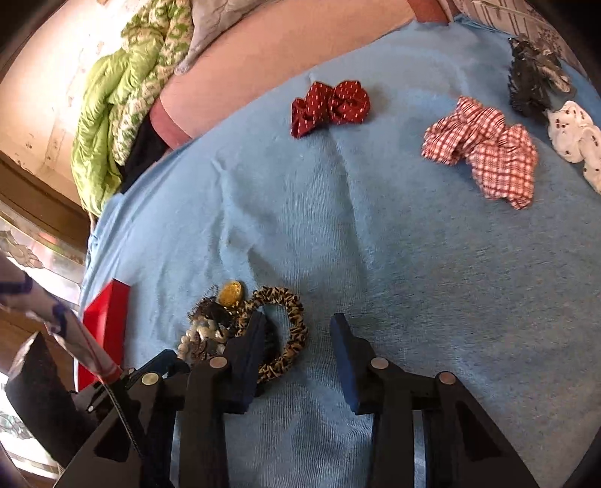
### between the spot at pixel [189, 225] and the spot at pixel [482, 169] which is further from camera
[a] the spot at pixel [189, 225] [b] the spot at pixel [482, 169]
[a]

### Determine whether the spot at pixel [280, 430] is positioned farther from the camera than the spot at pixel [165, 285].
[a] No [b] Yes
[a]

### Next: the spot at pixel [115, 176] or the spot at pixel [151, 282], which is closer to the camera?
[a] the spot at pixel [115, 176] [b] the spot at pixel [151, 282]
[b]

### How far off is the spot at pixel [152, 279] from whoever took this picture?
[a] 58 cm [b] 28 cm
[b]

